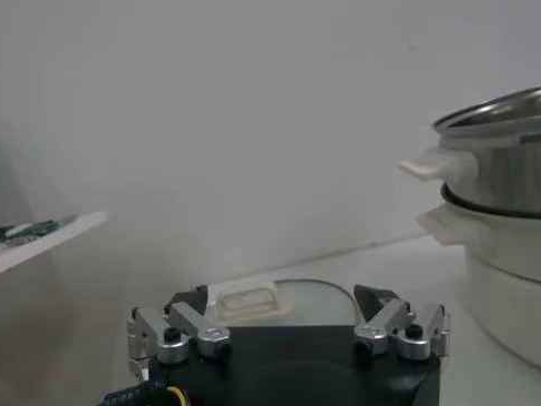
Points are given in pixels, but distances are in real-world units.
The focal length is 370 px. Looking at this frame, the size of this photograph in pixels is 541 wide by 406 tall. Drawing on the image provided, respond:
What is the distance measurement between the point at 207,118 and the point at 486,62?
1.578 ft

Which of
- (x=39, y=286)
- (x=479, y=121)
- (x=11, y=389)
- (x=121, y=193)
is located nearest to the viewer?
(x=479, y=121)

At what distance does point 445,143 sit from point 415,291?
9.78 inches

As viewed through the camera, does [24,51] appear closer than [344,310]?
No

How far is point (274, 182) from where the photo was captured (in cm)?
68.8

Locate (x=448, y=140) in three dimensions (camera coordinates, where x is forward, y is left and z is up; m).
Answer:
(0.329, -0.160, 0.056)

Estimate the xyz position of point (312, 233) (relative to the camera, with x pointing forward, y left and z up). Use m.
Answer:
(0.703, -0.080, -0.059)

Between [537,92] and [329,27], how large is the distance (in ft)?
1.069

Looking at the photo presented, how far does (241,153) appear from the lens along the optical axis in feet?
2.237

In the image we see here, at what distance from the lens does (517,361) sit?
0.335m

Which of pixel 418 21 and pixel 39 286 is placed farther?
pixel 39 286

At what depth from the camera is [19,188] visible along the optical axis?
2.456 feet

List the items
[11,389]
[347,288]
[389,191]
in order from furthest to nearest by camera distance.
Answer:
[11,389]
[389,191]
[347,288]

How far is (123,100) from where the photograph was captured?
68.3 cm

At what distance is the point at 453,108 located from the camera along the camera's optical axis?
624 mm

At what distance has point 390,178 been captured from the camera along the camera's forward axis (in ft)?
2.175

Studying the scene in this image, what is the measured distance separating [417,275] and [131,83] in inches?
23.48

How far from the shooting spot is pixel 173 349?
0.514 feet

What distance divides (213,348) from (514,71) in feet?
2.212

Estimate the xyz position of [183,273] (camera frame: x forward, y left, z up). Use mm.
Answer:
(752, 181, -146)

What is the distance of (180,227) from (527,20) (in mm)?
694

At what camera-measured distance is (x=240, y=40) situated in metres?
0.636

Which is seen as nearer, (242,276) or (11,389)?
(242,276)
